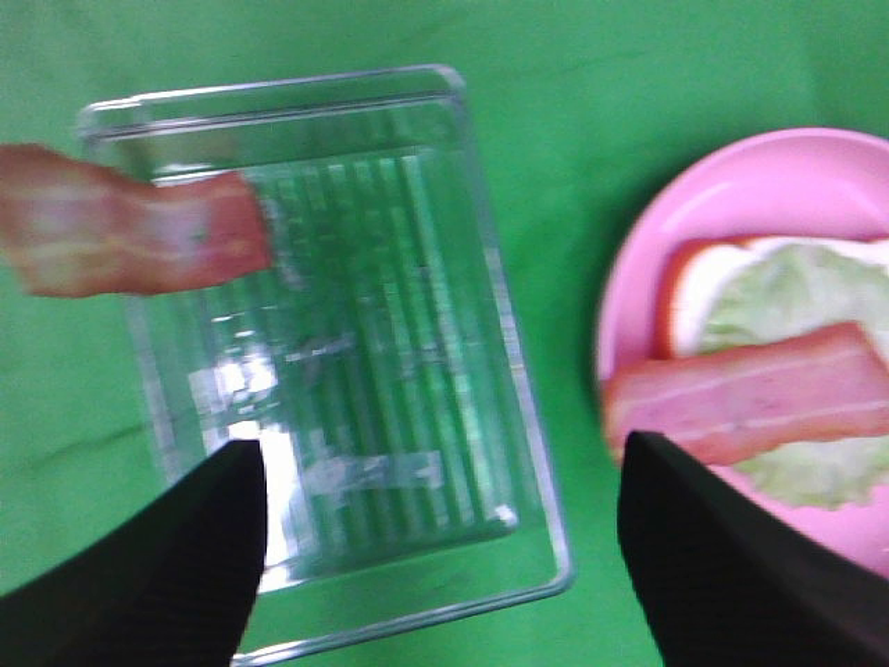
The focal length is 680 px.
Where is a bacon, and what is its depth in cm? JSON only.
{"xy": [732, 403], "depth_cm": 28.3}
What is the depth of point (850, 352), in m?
0.29
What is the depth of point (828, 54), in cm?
33.4
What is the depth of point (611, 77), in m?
0.31
